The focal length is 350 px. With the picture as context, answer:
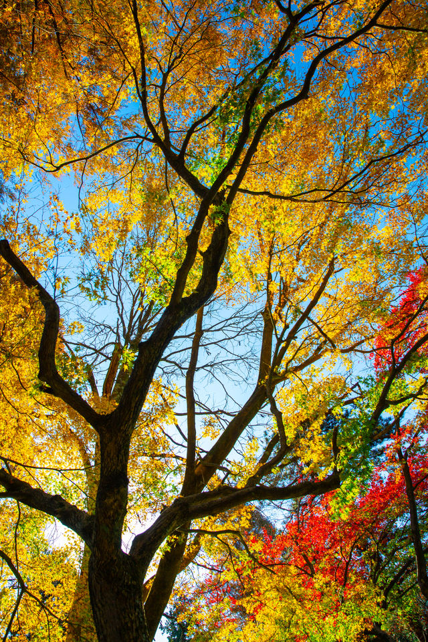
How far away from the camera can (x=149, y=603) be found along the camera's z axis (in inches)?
188

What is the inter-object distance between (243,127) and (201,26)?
2740 mm

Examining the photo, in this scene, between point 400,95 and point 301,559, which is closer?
point 400,95

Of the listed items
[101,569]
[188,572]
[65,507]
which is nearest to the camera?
[101,569]

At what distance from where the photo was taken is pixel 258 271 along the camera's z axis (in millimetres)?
6062

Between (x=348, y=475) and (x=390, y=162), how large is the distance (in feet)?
16.7

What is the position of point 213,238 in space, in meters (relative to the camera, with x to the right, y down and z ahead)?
(0.00, -1.03, 4.30)

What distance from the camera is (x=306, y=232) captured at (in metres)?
6.11

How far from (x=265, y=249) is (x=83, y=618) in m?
6.74

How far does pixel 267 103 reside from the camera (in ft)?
11.7

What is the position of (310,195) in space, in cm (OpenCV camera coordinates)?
(185, -240, 662)

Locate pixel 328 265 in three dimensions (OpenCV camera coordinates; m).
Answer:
(2.12, -1.04, 6.44)

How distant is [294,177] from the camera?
5973mm

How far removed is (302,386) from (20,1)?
712 cm

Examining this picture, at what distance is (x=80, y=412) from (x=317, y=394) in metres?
3.60

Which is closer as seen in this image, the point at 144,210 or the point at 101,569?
the point at 101,569

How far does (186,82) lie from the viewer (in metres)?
5.96

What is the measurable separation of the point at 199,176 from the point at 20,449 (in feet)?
18.2

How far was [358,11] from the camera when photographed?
5.25m

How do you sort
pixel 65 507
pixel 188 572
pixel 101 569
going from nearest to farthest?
pixel 101 569 < pixel 65 507 < pixel 188 572

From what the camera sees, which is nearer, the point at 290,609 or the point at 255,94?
the point at 255,94

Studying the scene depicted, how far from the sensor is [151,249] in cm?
484

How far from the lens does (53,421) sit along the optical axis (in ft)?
21.9
